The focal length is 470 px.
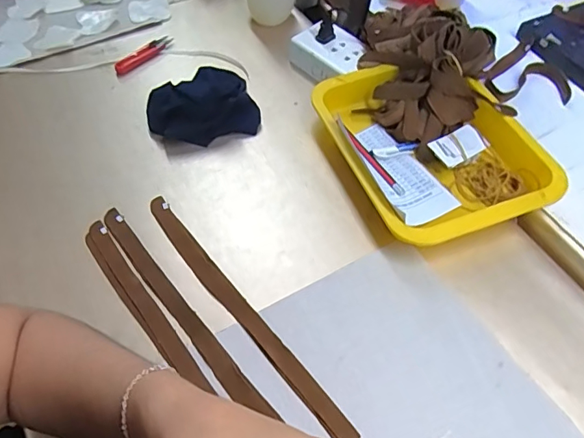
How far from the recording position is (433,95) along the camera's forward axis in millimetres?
573

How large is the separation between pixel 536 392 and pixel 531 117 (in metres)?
0.346

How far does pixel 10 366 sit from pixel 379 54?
21.56 inches

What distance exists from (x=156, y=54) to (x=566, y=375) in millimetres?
625

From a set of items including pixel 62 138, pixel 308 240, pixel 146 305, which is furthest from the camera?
pixel 62 138

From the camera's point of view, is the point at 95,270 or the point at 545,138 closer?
the point at 95,270

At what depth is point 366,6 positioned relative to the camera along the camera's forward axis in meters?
0.656

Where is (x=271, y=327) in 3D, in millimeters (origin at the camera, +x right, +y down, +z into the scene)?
(-22, 105, 455)

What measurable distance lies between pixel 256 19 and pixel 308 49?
14.1 cm

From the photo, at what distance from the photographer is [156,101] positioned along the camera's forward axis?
59.1 cm

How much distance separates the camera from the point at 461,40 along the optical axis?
569mm

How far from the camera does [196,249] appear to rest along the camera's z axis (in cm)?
49.0

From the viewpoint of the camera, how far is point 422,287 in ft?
1.592

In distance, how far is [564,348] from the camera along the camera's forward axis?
18.13 inches

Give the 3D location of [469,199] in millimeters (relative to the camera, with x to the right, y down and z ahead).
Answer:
(194, -21, 548)

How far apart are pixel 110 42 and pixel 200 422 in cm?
65.2

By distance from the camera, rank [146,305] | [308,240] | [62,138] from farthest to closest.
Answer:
[62,138] > [308,240] > [146,305]

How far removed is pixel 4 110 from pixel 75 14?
21.2 cm

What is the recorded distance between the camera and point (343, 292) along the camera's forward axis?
480 mm

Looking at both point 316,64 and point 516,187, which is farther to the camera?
point 316,64

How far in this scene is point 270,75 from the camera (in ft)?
2.192

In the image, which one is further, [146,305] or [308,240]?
[308,240]

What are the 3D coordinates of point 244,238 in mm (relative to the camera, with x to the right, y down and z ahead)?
(-53, 21, 509)
